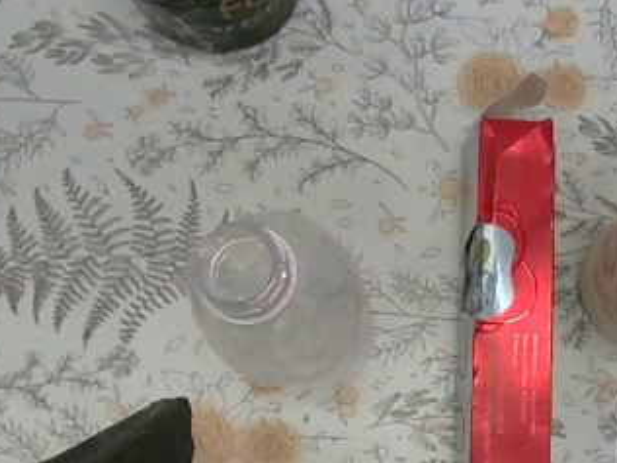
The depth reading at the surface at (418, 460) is 0.408 m.
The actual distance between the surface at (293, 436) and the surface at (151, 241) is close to 0.137 m.
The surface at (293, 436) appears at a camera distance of 0.419 m.
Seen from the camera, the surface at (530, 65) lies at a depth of 0.445 m.
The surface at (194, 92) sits 0.465 m from the camera.
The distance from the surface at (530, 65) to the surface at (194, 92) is 0.195 m.
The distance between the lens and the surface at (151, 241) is 0.451 m.
